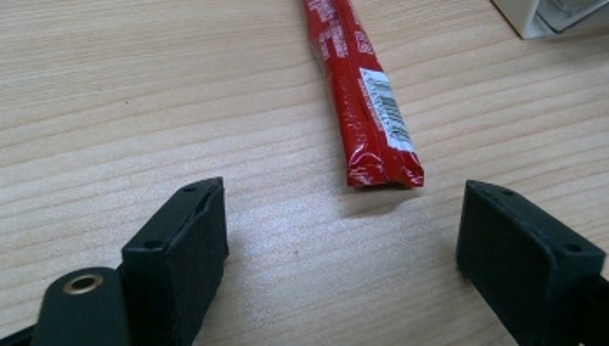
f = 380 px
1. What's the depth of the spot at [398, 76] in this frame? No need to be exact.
14 centimetres.
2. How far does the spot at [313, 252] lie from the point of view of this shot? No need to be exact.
11 centimetres.
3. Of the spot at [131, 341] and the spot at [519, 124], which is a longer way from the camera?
The spot at [519, 124].
